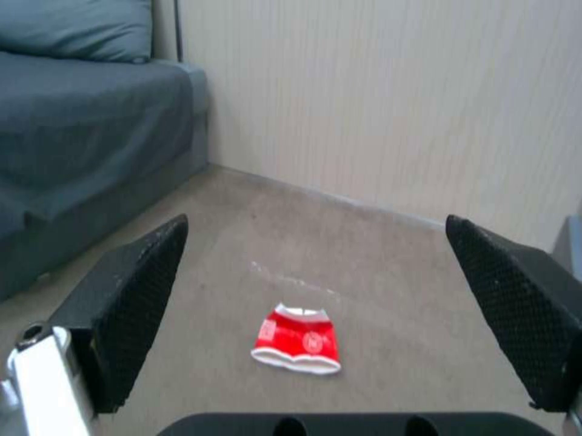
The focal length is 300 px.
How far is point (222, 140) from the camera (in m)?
1.21
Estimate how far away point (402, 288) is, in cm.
76.0
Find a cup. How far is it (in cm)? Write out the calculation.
Pixel: (297, 339)
Edge pixels: (258, 332), (337, 345)
Apparent span = √((337 - 258)² + (345 - 332)²) = 80 px
Real span ≈ 15.7 cm
Depth = focal length · real span / apparent span = 300 · 15.7 / 80 = 58.9 cm
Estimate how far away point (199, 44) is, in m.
1.10
